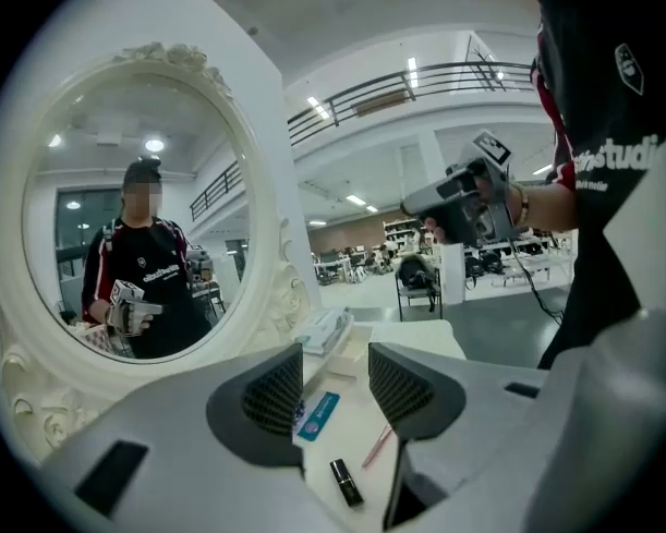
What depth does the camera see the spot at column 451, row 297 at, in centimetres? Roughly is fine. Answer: about 196 centimetres
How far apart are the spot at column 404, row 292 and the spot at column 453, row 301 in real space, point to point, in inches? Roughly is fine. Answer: about 37 inches
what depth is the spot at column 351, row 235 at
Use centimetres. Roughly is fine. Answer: about 488 centimetres
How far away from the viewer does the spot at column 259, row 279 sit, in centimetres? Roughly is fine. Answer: about 34 centimetres
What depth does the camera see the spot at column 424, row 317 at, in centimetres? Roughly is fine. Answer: about 190 centimetres
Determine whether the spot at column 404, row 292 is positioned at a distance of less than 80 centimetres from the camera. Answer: no
